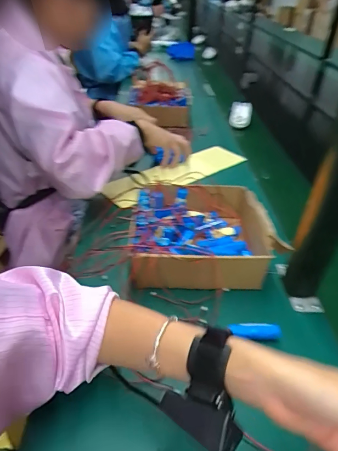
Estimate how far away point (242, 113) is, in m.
1.13
